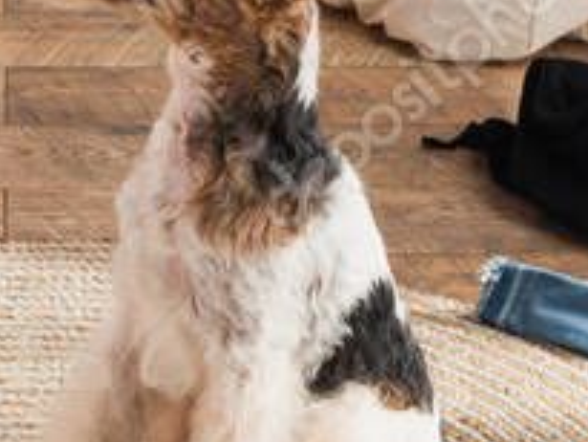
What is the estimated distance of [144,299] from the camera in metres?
2.02

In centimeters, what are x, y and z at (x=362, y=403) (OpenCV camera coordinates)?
(5, 14, 206)

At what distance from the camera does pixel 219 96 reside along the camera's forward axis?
1.94 meters

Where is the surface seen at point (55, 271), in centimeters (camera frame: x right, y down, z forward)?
(-24, 5, 274)

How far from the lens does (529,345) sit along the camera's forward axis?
2.62 m

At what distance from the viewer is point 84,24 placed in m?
3.32

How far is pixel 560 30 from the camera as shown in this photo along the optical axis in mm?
3239

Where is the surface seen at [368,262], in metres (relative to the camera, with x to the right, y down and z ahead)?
(0.06, 0.03, 2.05)

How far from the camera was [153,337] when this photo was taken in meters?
2.02

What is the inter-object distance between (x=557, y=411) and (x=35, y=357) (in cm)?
49

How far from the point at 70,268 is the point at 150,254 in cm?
76

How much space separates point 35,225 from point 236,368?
874mm

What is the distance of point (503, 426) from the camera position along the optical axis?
97.3 inches

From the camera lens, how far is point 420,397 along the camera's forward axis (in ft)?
7.06

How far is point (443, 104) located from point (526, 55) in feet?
0.51

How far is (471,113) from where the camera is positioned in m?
3.10
